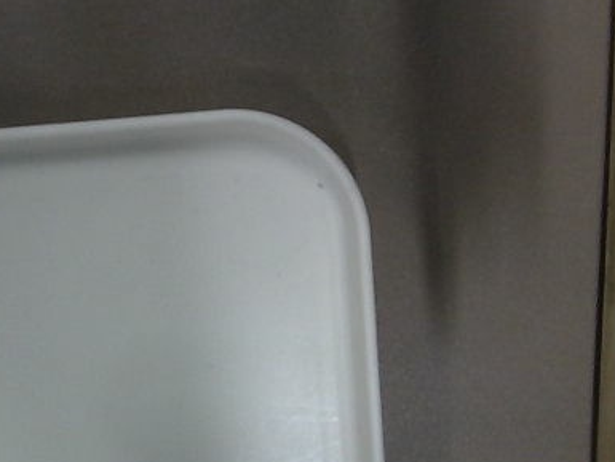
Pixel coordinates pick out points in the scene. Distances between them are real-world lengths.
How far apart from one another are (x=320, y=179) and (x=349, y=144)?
1.2 cm

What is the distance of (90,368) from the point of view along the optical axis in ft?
0.675

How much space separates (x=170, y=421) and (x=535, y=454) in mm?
104

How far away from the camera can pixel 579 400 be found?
217 mm

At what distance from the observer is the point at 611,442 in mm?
209

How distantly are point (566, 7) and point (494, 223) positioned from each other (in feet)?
0.198

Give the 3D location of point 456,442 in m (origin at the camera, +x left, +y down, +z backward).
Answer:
(-0.042, 0.060, -0.218)

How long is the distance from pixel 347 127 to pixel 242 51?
3.5 cm

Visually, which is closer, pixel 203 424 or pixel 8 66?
pixel 8 66

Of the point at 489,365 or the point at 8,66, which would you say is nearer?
the point at 8,66

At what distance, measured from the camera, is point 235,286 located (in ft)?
0.670

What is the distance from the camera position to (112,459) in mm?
211

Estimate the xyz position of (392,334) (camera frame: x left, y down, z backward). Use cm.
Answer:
(-2.3, 2.9, -21.0)

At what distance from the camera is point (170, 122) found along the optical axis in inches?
7.61

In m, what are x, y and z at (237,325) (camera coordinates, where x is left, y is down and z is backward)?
(0.020, 0.026, -0.206)

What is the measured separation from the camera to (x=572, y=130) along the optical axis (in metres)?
0.202

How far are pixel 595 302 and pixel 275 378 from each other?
3.59 inches

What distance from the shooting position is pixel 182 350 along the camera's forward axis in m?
0.207

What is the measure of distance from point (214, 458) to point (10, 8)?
13.5 cm

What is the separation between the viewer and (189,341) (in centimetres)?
20.6
